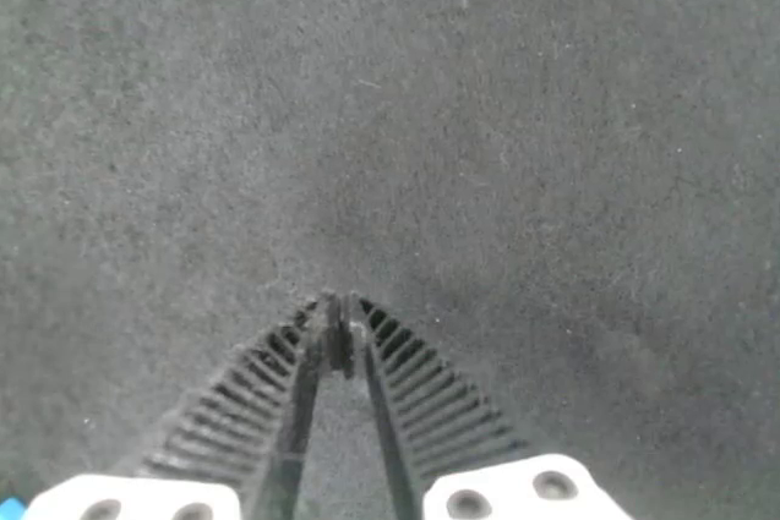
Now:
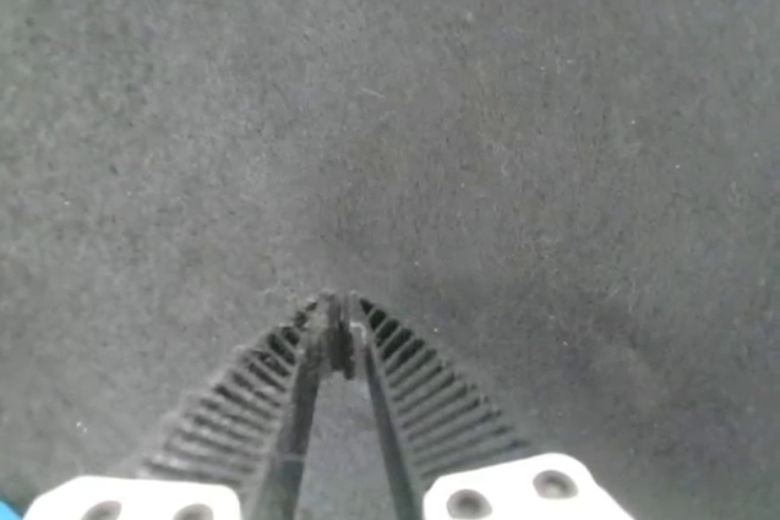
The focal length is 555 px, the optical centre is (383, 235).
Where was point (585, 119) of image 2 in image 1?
[585, 104]
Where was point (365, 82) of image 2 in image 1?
[361, 73]
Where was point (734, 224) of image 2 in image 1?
[737, 207]
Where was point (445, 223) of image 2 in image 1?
[444, 213]
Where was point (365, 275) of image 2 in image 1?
[366, 267]
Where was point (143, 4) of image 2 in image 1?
[136, 0]
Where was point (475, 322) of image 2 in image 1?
[477, 311]
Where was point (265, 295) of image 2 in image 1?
[266, 289]
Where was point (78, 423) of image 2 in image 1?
[86, 420]
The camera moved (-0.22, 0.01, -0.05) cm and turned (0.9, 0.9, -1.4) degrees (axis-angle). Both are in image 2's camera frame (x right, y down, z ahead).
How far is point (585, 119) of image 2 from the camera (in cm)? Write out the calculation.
Same point in image 1: (585, 104)
Lens distortion: small
Without the rotation = (585, 104) rotated by (-0.9, -0.9, 1.4) degrees = (577, 119)
Disparity in x = 577 − 585 = -8 px, too small to triangulate
Depth by eye ≈ 13.9 cm
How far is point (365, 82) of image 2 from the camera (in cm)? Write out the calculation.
Same point in image 1: (361, 73)
Lens distortion: small
Without the rotation = (361, 73) rotated by (-0.9, -0.9, 1.4) degrees = (356, 82)
Disparity in x = 356 − 365 = -9 px, too small to triangulate
Depth by eye ≈ 13.8 cm
